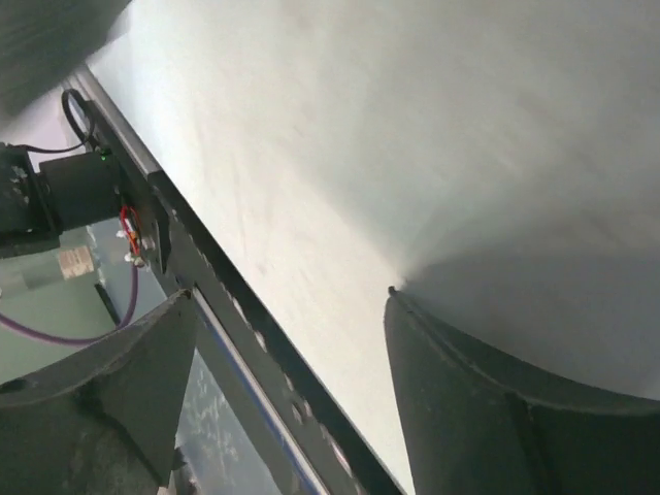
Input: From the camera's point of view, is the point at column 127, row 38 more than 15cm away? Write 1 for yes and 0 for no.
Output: 1
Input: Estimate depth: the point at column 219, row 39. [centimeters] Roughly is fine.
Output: 19cm
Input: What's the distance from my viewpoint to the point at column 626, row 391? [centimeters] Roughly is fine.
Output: 10cm
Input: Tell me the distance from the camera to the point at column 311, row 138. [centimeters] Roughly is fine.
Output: 16cm
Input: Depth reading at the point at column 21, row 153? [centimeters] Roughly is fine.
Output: 34cm
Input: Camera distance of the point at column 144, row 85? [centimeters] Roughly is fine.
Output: 29cm
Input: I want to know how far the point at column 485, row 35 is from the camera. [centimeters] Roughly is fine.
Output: 10cm
